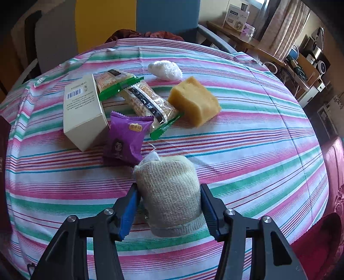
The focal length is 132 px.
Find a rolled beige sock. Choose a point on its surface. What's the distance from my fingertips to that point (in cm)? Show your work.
Where the fingertips would meet: at (170, 186), depth ≈ 12.9 cm
Rolled beige sock: at (170, 191), depth ≈ 9.9 cm
Ahead = object depth - fingertip depth = 9.9 - 12.9 = -3.0 cm
Right of the fingertips ≈ 0.0 cm
Down from the fingertips ≈ -0.4 cm
Total distance = √(ahead² + right² + down²) = √((-3.0)² + 0.0² + (-0.4)²) = 3.0 cm
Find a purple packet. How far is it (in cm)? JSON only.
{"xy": [126, 138], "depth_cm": 13.5}
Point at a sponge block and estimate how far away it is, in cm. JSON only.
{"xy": [193, 101], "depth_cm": 16.7}
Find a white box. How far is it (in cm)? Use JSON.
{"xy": [83, 112], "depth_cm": 12.1}
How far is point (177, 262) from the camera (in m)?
0.109
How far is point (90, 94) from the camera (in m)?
0.133
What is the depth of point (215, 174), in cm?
16.2
